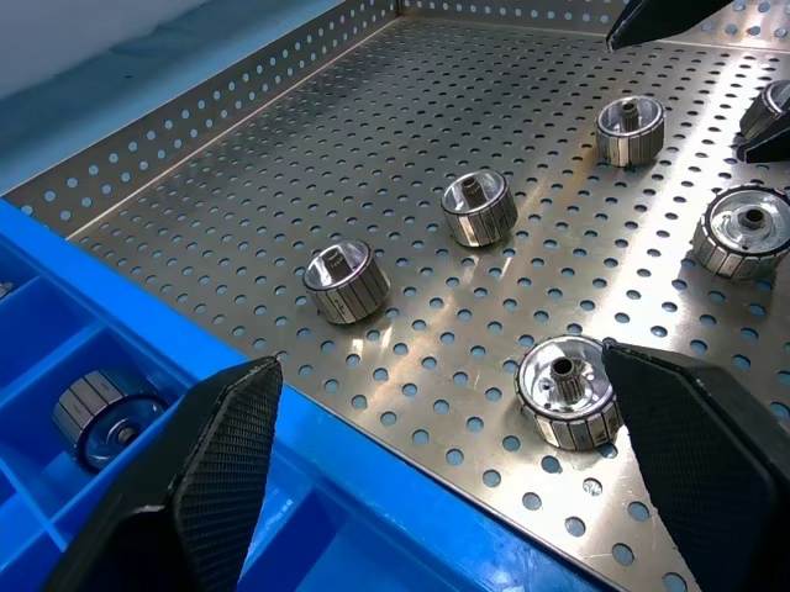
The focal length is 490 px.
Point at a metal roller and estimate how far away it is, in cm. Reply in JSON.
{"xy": [347, 284], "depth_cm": 23.3}
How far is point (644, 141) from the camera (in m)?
0.28
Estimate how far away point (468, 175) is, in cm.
26.2
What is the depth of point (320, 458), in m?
0.12
